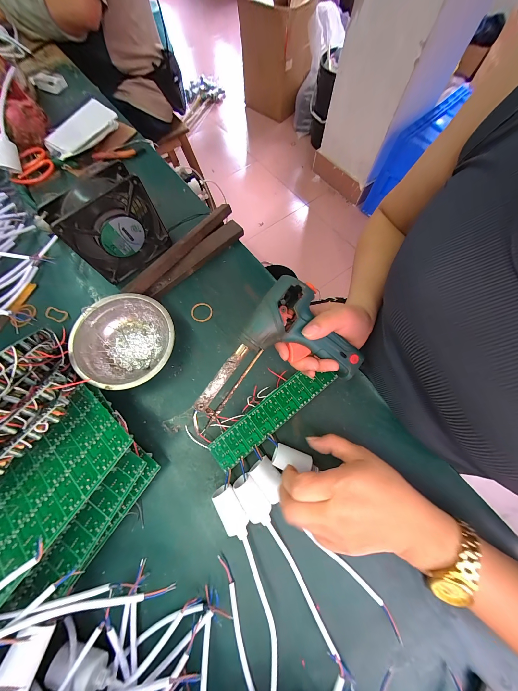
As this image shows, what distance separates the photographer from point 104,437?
0.234 meters

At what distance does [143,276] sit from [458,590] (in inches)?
18.13

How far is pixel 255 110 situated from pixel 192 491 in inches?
87.22

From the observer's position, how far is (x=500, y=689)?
224 mm

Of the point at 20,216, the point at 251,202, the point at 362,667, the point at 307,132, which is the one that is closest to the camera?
the point at 362,667

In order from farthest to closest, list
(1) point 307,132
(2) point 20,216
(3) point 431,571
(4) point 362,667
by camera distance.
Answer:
(1) point 307,132 → (2) point 20,216 → (4) point 362,667 → (3) point 431,571

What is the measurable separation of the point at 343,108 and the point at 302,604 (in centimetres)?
171.1

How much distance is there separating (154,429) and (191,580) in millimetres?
169

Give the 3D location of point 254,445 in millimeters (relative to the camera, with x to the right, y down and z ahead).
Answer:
(-5, 123, 284)

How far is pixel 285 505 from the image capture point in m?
0.214

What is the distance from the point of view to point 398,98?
3.458 feet

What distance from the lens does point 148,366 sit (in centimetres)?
32.7

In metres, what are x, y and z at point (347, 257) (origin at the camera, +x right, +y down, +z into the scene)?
(0.581, -0.575, 1.506)

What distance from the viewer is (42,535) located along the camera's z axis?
8.04 inches

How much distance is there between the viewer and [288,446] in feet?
0.925

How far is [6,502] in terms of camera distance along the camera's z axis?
0.225m

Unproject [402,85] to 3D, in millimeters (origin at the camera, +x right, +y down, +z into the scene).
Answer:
(642, -1158, 1023)

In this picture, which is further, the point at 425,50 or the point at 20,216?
the point at 425,50

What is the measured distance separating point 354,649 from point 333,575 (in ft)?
0.204

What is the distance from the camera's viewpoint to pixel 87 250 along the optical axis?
1.105 feet

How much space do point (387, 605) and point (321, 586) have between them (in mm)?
68

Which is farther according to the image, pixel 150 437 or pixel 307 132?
pixel 307 132

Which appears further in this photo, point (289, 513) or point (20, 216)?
point (20, 216)
